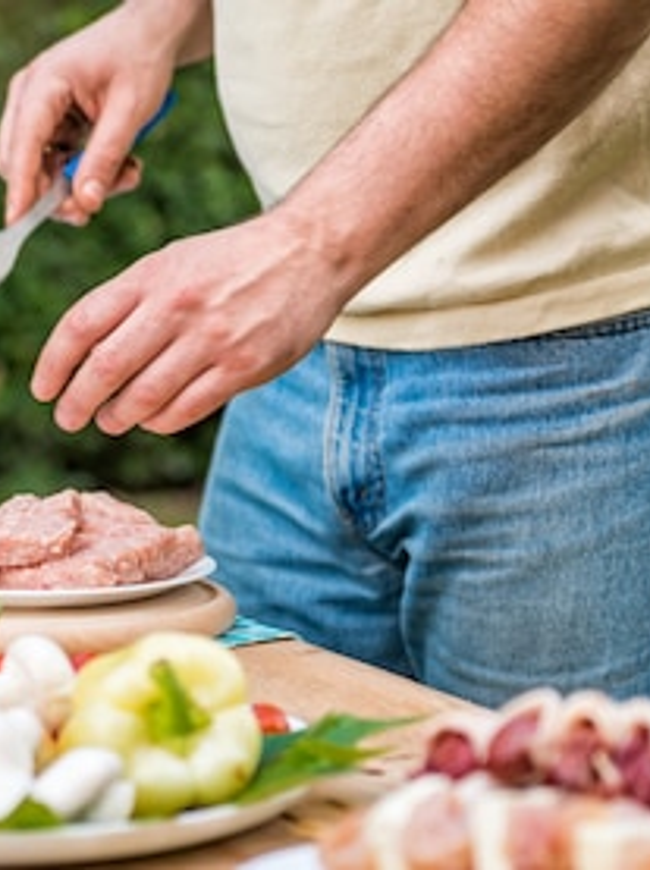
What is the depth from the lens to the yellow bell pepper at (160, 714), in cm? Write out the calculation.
Edge pixels: (59, 735), (262, 735)
Actual span across the view ≈ 10.3 cm
Span in the image = 262 - 59 = 203 px
Focal length ≈ 2390 px
Depth = focal length * actual span / span in the image = 2390 * 10.3 / 203 = 121.3 cm
